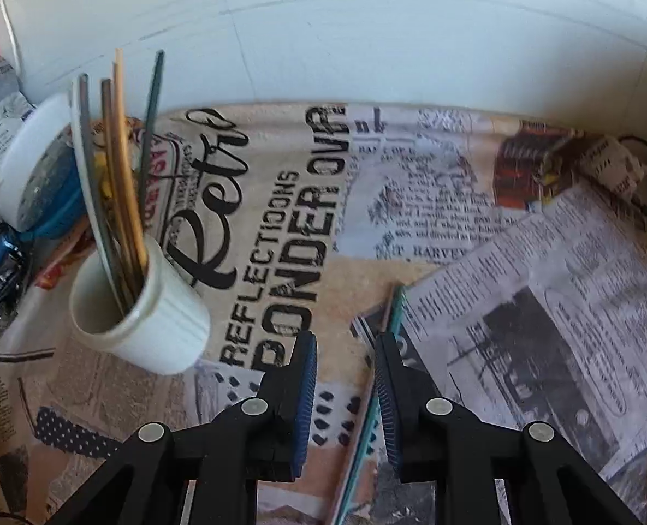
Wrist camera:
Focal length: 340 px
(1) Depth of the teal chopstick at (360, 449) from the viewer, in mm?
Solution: 207
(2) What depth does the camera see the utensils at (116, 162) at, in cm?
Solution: 18.9
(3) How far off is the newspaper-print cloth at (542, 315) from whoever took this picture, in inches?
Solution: 9.1
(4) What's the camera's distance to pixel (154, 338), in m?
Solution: 0.204
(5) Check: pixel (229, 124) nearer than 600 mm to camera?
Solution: yes
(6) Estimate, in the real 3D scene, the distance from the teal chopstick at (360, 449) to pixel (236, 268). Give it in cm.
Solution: 18.8
